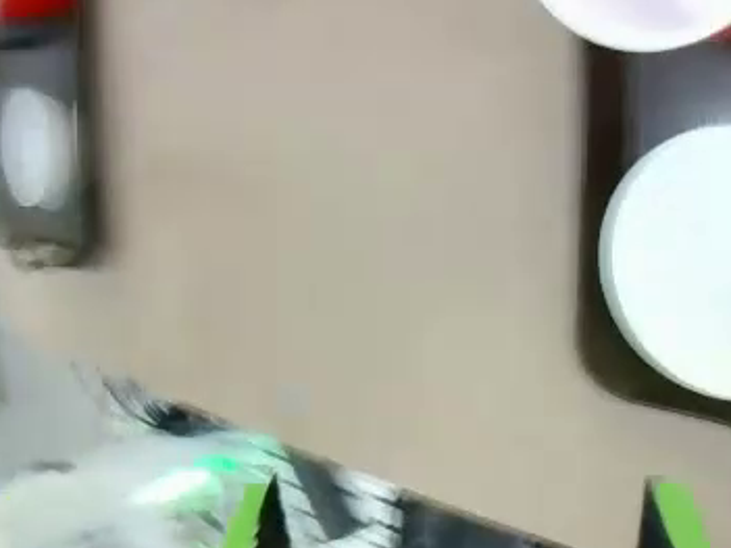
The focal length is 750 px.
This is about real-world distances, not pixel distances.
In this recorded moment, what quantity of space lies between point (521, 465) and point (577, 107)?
215 millimetres

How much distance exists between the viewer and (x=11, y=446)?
11.697 ft

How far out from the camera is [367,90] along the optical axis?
0.46m

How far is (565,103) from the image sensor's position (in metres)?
0.37

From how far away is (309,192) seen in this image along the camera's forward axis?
1.669ft

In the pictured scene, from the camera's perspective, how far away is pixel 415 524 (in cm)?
69.1

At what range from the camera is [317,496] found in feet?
2.55

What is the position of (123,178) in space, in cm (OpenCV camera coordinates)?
(-22.4, -8.8, 67.1)

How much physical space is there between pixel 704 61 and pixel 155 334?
0.53m

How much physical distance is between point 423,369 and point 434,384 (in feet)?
0.04

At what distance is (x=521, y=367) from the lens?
0.42m

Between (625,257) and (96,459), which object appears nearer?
(625,257)

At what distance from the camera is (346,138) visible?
0.48 metres

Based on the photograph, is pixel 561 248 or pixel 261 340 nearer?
pixel 561 248

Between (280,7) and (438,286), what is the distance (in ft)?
0.72

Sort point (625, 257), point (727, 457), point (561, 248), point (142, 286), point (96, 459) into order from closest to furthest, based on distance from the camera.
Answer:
point (625, 257)
point (727, 457)
point (561, 248)
point (142, 286)
point (96, 459)

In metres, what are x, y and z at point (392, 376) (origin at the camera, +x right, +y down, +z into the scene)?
(0.017, 0.067, 0.491)

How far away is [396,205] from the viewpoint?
0.46m

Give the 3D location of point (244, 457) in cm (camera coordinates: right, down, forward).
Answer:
(-14.6, 21.6, 87.6)

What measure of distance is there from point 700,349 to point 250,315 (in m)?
0.37

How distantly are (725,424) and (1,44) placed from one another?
2.405 feet

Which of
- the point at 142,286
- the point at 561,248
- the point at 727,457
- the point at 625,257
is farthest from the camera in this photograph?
the point at 142,286

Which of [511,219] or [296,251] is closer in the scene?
[511,219]
